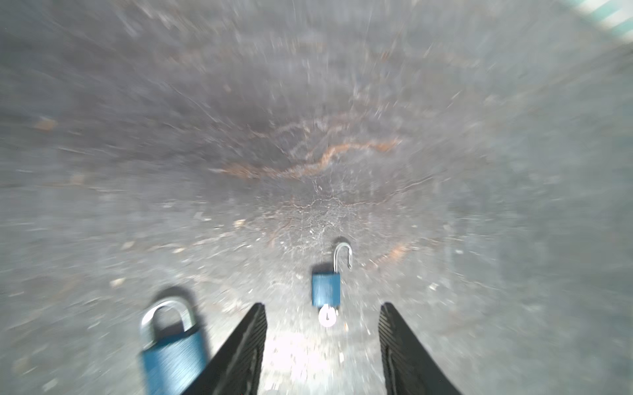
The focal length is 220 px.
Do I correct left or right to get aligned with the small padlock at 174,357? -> Left
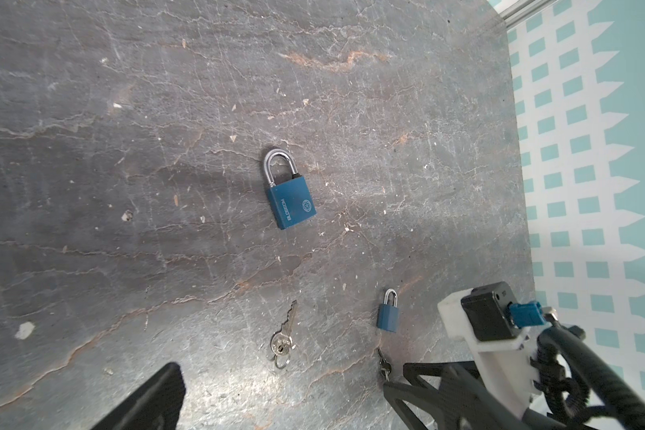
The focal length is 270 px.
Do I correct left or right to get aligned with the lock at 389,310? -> Right
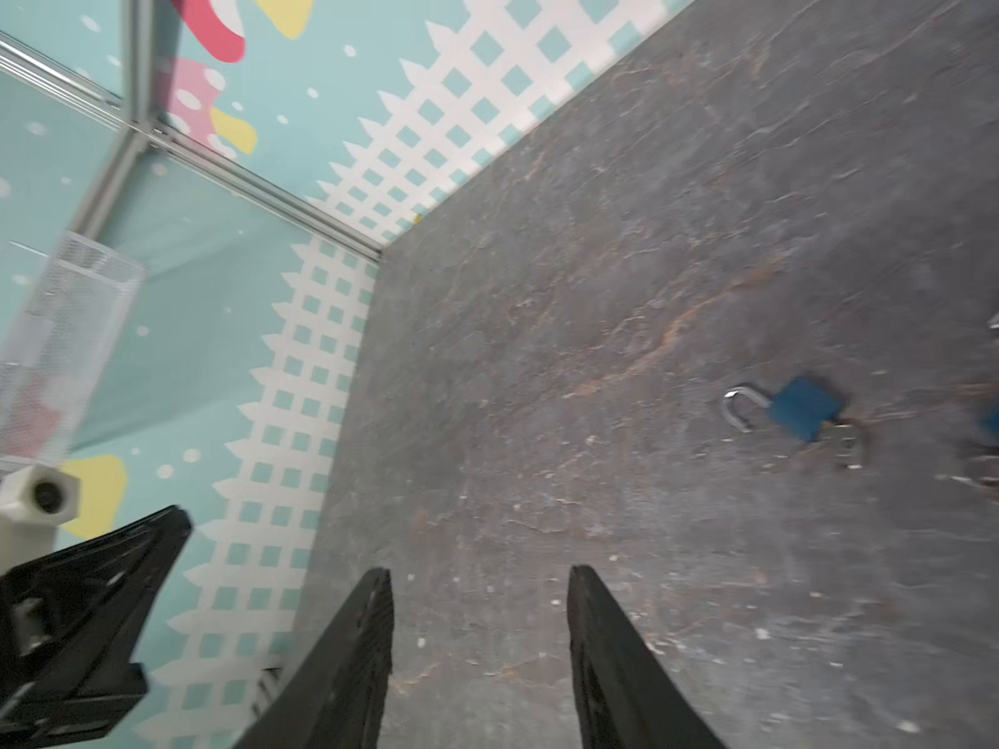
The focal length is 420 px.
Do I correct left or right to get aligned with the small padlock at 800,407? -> Right
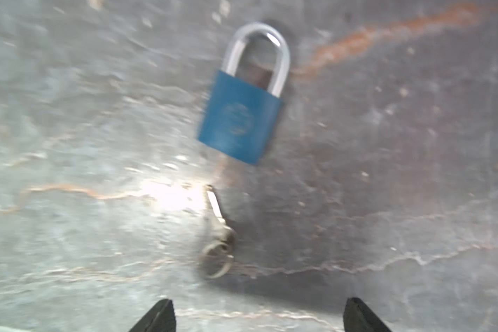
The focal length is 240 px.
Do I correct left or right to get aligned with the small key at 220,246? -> Left
